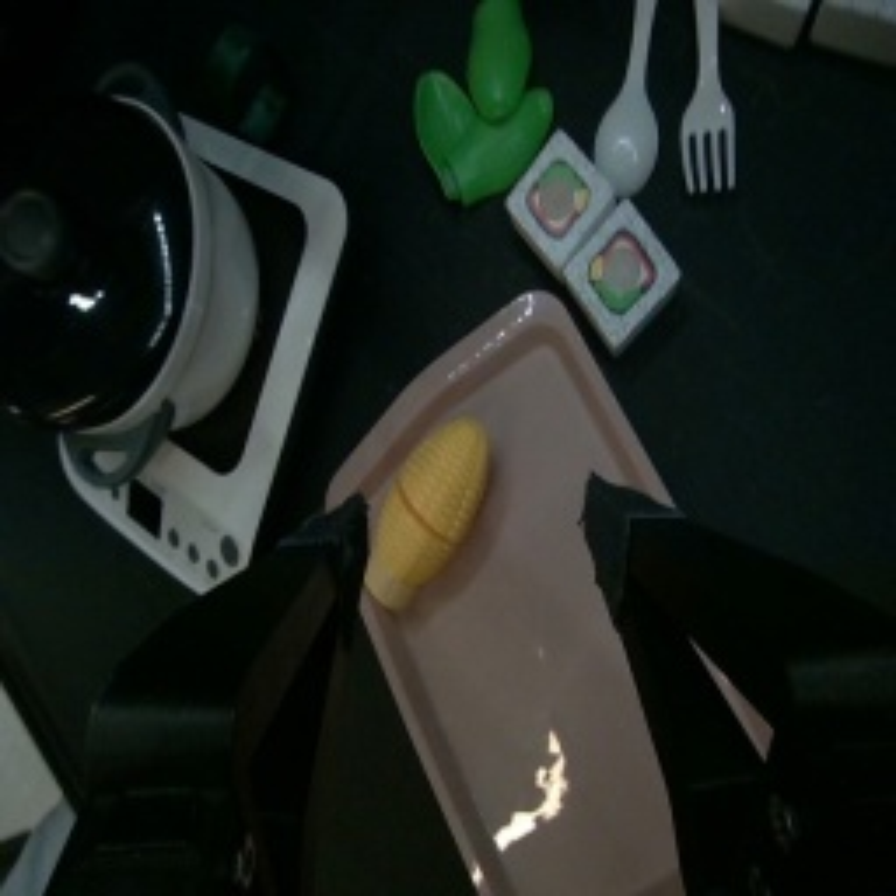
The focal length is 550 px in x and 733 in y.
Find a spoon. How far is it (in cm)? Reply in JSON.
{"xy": [635, 106], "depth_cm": 25.9}
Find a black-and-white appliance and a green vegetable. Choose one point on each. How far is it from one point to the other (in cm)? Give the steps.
Black-and-white appliance: pixel (313, 260), depth ≈ 27.5 cm
Green vegetable: pixel (488, 106), depth ≈ 27.3 cm
Offset across the image ≈ 10.5 cm
Depth offset = 27.5 - 27.3 = 0.2 cm
Total distance = sqrt(offset across the image^2 + depth offset^2) = sqrt(10.5^2 + 0.2^2) = 10.5 cm
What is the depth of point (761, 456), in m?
0.236
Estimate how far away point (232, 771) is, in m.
0.070
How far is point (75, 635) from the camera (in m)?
0.348
